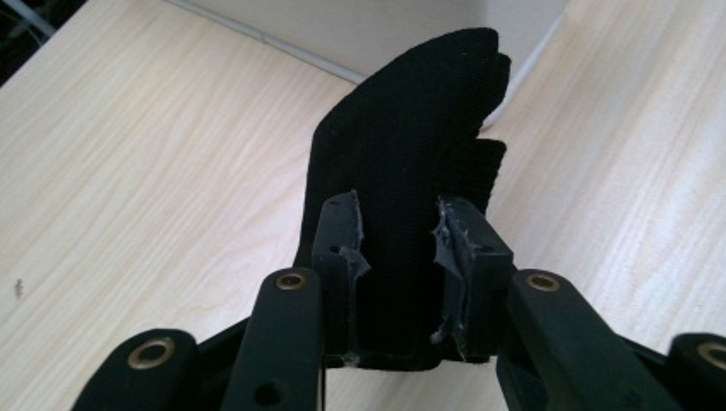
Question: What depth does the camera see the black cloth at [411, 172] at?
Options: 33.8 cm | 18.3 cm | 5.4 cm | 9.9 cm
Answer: 9.9 cm

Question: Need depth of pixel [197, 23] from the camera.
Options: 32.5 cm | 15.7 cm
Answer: 32.5 cm

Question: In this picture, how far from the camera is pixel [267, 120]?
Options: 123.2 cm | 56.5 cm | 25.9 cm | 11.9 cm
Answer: 25.9 cm

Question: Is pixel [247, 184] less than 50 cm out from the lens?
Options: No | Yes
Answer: Yes

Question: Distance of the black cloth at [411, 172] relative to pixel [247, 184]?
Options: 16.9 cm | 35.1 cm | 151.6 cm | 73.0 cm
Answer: 16.9 cm

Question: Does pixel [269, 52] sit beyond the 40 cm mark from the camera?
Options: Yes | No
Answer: No

